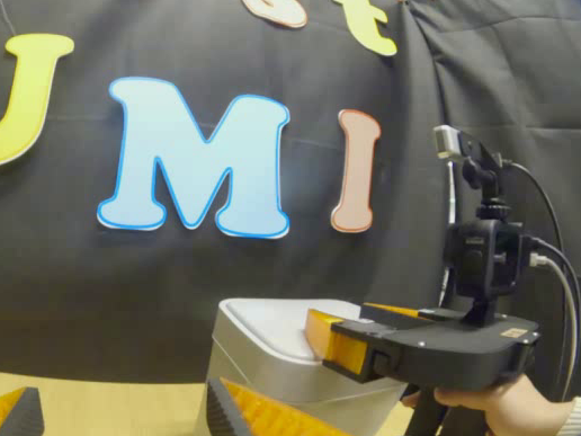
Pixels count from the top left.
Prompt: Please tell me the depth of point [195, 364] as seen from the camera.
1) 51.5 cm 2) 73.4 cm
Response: 2

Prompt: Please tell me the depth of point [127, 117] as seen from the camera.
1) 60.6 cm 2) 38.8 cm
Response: 1

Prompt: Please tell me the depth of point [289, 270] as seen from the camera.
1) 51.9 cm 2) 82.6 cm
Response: 2

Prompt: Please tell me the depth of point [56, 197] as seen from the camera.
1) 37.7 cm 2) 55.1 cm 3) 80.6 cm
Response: 2

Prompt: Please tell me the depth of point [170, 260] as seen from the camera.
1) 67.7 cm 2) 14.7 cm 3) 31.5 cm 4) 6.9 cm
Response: 1

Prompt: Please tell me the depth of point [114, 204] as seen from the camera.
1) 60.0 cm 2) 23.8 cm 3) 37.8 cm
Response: 1

